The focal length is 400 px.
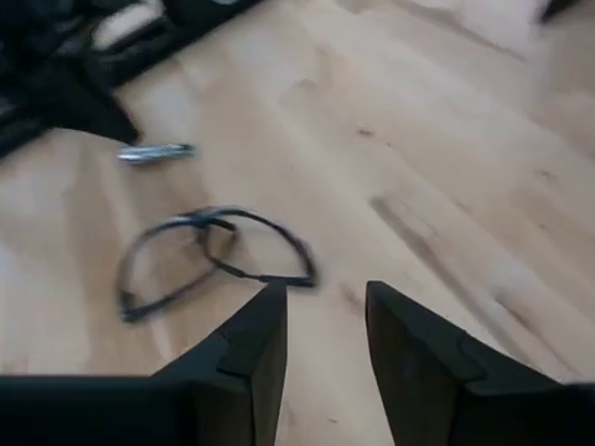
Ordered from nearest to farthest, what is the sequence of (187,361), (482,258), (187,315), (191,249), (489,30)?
1. (187,361)
2. (482,258)
3. (187,315)
4. (191,249)
5. (489,30)

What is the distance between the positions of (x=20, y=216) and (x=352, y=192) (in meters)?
0.333

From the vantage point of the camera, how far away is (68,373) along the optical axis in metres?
0.283

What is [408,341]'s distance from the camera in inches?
2.99

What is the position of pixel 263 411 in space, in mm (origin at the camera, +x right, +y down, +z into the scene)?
(-6, 31, 65)

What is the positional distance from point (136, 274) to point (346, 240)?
16.6cm

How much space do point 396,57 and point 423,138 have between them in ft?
0.344

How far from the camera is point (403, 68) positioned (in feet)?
1.169

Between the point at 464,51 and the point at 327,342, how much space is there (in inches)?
10.84

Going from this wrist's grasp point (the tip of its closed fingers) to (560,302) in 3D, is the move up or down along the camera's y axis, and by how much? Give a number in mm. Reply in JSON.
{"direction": "down", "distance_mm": 25}

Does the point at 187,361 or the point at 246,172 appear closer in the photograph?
the point at 187,361

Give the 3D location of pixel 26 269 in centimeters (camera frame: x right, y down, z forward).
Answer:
(-24.2, 4.1, 34.8)

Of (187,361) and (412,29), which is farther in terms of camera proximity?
(412,29)

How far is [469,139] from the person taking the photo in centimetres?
29.7

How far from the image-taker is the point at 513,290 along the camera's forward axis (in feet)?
0.757

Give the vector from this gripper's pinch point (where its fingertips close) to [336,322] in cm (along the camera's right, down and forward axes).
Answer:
(1.6, 4.3, 13.9)

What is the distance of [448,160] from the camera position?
0.957ft

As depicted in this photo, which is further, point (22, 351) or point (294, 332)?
point (22, 351)

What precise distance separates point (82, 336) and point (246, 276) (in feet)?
0.435

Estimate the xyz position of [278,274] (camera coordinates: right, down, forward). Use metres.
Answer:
(-0.014, 0.036, 0.278)

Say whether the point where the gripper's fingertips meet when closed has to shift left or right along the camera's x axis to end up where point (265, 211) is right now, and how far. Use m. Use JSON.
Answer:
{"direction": "left", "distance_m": 0.033}

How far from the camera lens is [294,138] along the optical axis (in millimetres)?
346

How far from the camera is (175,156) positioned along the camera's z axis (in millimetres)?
376

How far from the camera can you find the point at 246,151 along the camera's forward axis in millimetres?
354

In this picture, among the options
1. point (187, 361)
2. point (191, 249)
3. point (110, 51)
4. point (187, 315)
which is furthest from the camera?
point (110, 51)

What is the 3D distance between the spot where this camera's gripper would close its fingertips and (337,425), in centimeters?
14.1

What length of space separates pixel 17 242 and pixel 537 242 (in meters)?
0.430
